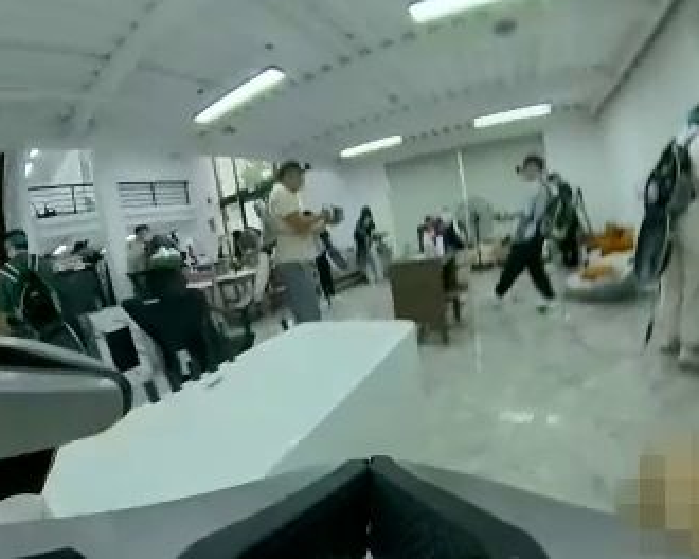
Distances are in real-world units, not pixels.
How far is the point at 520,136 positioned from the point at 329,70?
10.652 ft

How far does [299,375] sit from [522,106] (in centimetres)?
488.6

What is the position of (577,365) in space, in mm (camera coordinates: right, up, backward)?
(1524, -561, -1802)

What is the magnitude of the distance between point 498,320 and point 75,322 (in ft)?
13.885

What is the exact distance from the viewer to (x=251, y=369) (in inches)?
50.13

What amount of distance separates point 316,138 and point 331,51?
2499 mm

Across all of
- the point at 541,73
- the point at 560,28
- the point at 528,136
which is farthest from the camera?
the point at 528,136

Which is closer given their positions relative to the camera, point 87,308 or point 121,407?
point 121,407

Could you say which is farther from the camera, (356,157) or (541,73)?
(356,157)

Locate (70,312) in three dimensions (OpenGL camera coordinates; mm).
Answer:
(-2809, -285, -2663)

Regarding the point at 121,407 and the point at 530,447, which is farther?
the point at 530,447

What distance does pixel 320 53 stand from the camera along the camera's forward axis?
289.8 cm

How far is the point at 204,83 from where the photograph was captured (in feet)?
9.712

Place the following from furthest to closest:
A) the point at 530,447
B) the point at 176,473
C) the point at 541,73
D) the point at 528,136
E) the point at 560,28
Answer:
1. the point at 528,136
2. the point at 541,73
3. the point at 560,28
4. the point at 530,447
5. the point at 176,473

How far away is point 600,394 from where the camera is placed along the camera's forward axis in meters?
1.428

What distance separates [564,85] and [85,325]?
638.1 centimetres

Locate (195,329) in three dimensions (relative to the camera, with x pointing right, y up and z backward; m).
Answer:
(-0.814, -0.255, -1.598)

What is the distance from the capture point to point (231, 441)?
754 mm

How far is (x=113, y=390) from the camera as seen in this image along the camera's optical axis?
120 millimetres

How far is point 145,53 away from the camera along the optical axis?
197.2cm

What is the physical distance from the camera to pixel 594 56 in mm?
2959

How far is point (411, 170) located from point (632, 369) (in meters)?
4.476

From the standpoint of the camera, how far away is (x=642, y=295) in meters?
2.751
